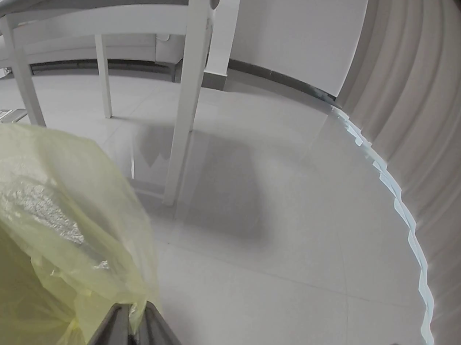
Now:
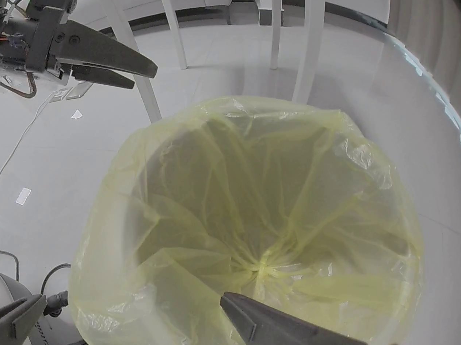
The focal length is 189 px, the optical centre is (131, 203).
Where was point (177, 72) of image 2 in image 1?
[98, 120]
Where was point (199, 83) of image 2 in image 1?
[112, 135]
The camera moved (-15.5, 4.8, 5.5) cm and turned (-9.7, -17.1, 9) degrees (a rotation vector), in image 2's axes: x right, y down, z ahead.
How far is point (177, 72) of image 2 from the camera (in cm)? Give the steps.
Same point in image 1: (98, 120)
Lens distortion: too large to triangulate
Depth by eye: about 62.8 cm
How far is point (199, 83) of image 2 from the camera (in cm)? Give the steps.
Same point in image 1: (112, 135)
Lens distortion: too large to triangulate
Depth by eye: about 55.3 cm
